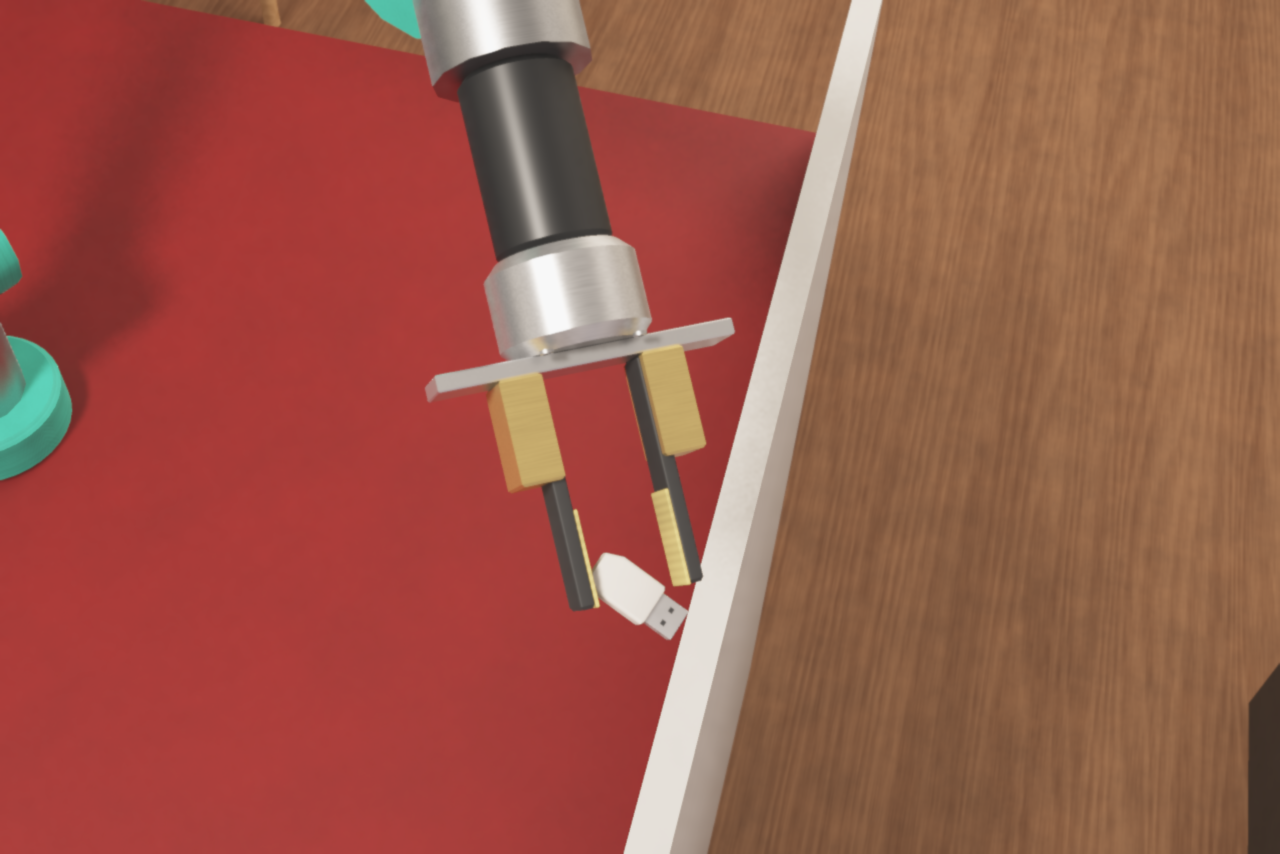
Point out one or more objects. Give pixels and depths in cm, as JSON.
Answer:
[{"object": "plug", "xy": [636, 595], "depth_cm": 53.1}]

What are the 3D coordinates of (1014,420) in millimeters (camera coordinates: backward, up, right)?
(-2182, 9, 536)

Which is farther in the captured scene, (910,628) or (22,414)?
(910,628)

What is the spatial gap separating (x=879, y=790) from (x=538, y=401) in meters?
1.419

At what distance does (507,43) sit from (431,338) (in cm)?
55.6

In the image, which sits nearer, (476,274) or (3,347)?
(3,347)

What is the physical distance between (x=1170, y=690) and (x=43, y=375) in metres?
1.462

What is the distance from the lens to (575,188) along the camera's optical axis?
528mm

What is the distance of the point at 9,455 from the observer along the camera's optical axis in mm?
959

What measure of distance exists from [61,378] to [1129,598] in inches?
57.61

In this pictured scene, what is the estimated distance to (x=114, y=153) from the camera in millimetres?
1162

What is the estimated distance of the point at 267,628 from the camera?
3.014 ft

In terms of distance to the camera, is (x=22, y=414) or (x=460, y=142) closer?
(x=22, y=414)

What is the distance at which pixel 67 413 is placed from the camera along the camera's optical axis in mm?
997

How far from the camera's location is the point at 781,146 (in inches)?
47.06

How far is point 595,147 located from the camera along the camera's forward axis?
118.7 centimetres

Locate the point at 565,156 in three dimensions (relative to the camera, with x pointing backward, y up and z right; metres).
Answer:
(-0.528, 0.094, -0.026)

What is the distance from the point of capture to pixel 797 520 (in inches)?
81.23
